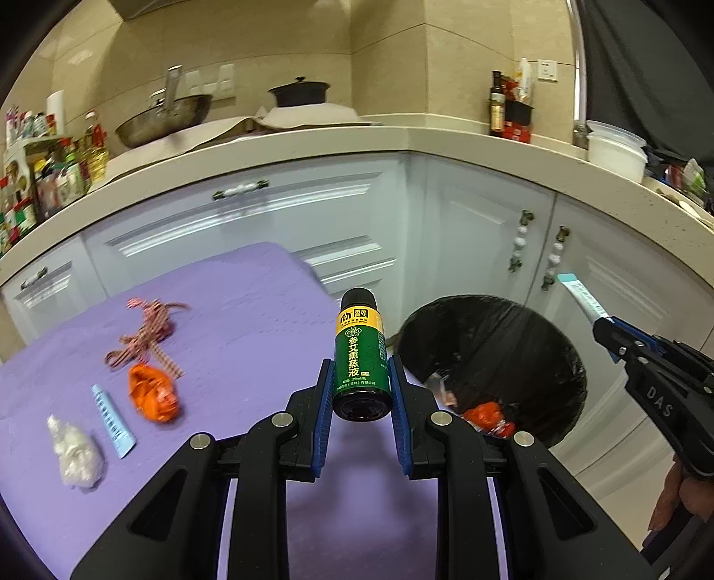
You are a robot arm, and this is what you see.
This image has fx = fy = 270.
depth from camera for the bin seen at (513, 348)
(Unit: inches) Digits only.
15.5
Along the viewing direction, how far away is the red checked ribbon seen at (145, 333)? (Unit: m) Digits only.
0.222
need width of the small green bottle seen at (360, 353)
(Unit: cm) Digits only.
2.2
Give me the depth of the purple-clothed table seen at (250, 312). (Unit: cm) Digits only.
27.7
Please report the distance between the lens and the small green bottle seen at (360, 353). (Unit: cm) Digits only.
11.1
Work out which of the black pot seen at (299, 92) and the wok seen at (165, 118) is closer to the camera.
wok
